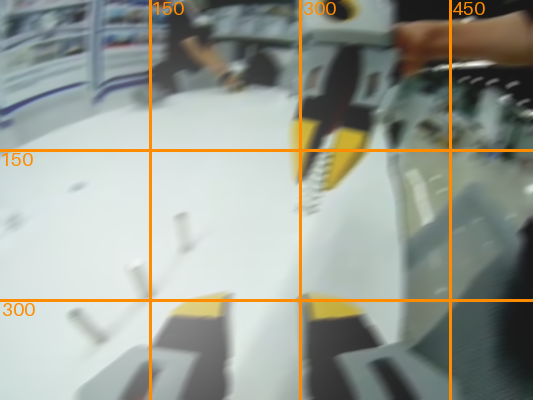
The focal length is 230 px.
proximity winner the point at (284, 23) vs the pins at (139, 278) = The pins at (139, 278).
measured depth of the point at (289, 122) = 86.7 cm.
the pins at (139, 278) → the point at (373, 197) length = 45.3 cm.
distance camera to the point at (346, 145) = 15.3 cm.
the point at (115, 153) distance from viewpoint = 50.5 cm.
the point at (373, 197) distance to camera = 46.6 cm.
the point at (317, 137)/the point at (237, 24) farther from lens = The point at (237, 24).
